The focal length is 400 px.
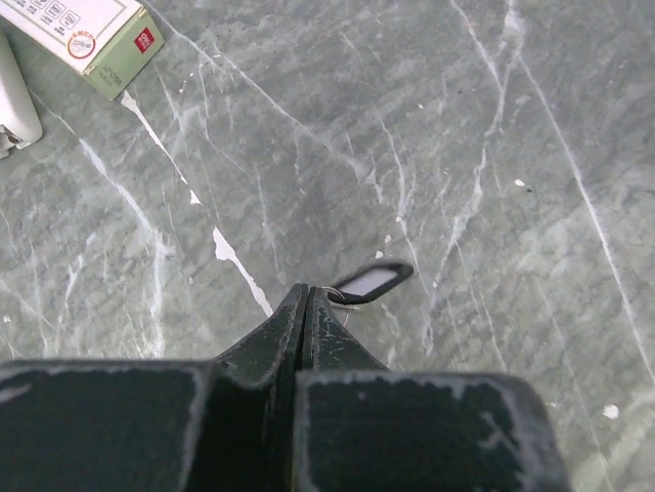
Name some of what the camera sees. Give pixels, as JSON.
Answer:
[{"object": "black-tagged key", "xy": [373, 279]}]

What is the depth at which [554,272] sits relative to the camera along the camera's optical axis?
222 millimetres

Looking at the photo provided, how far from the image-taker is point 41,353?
232mm

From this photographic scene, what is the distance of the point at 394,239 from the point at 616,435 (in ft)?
0.498

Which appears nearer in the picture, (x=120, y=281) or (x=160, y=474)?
(x=160, y=474)

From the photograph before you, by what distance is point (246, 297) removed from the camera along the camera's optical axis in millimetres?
231

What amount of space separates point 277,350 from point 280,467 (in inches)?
0.89

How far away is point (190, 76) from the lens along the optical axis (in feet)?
0.865

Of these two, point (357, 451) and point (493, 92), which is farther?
point (493, 92)

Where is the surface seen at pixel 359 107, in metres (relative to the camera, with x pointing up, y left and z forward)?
(0.089, -0.021, 0.251)

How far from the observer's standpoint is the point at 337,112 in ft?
0.823

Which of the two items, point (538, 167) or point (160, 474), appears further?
point (538, 167)

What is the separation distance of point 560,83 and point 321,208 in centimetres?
16.7

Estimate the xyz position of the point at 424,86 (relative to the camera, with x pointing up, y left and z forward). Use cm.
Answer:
(10.2, -6.1, 25.1)

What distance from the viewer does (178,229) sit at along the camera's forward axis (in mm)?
242

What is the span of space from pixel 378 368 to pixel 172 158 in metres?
0.220

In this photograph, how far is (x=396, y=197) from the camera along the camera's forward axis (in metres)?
0.237

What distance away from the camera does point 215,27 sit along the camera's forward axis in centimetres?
27.0
